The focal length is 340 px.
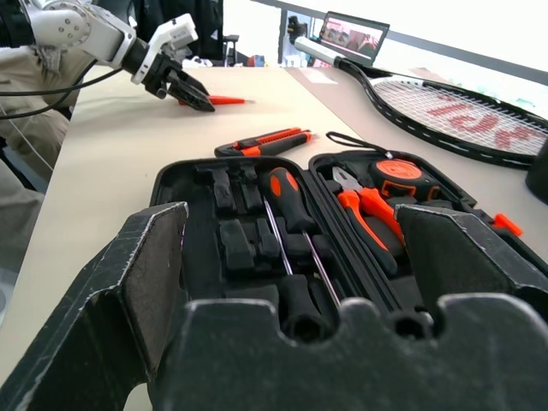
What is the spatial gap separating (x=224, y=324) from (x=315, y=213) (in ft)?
0.81

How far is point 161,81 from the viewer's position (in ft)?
1.55

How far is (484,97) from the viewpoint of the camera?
2.096 ft

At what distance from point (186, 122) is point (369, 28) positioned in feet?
2.35

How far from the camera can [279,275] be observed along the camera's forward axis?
249 millimetres

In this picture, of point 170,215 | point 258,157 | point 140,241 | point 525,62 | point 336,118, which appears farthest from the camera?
point 525,62

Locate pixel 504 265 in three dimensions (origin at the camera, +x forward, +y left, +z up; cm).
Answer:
(6.1, -4.2, -1.1)

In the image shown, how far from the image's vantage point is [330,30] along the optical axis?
1.09 metres

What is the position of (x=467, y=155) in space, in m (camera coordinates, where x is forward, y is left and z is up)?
(0.464, -0.272, 0.066)

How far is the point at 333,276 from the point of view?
0.812 feet

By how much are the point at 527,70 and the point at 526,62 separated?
2.1cm

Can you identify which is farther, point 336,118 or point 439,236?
point 336,118

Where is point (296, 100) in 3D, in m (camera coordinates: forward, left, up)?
(0.587, -0.047, 0.177)

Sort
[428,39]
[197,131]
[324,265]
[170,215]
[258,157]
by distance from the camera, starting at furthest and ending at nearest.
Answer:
[428,39] > [197,131] > [258,157] > [324,265] > [170,215]

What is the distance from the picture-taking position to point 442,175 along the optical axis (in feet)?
1.14

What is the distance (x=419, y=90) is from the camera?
0.68m

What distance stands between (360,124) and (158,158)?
306 mm

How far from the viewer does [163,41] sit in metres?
0.45

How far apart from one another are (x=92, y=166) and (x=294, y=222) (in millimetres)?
235

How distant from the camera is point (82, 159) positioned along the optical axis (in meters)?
0.37

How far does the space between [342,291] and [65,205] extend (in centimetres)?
25.6

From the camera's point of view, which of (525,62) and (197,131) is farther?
(525,62)

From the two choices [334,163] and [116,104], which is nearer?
[334,163]
